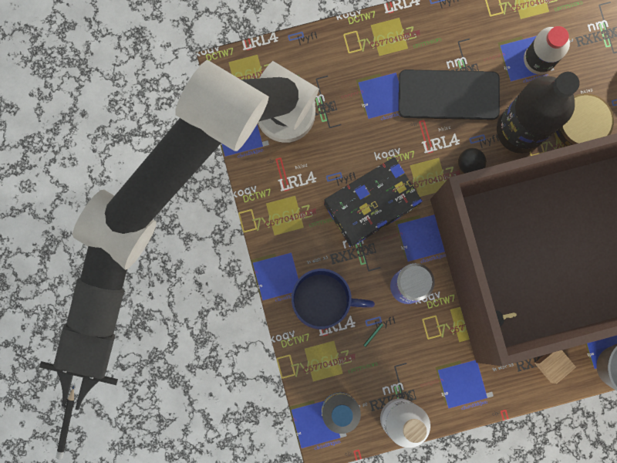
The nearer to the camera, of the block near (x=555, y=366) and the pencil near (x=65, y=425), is the pencil.
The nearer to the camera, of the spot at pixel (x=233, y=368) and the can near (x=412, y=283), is the can near (x=412, y=283).
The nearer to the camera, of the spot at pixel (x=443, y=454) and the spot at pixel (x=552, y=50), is the spot at pixel (x=552, y=50).
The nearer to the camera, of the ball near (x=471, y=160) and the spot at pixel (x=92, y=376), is the spot at pixel (x=92, y=376).
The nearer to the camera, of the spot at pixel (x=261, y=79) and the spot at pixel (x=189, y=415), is the spot at pixel (x=261, y=79).
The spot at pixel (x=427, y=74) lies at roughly 166cm from the camera.
